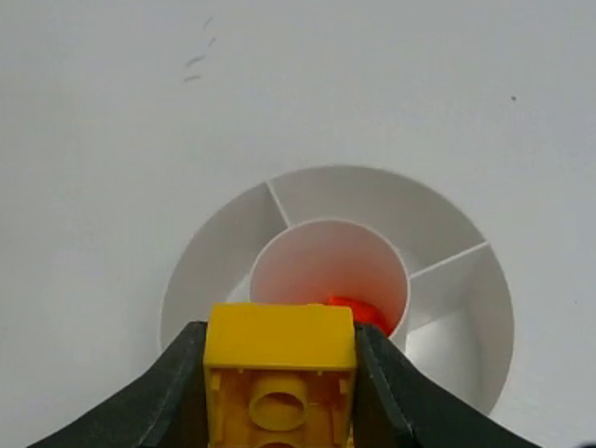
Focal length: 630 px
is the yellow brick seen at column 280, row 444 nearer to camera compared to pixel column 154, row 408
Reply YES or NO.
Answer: NO
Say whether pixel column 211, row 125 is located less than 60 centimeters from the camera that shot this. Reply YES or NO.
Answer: YES
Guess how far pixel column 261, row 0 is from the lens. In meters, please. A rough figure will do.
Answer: 0.49 meters
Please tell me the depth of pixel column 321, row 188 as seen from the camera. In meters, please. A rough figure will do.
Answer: 0.30 meters
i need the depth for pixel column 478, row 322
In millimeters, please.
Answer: 315 millimeters
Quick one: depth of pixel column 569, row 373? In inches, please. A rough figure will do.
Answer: 13 inches
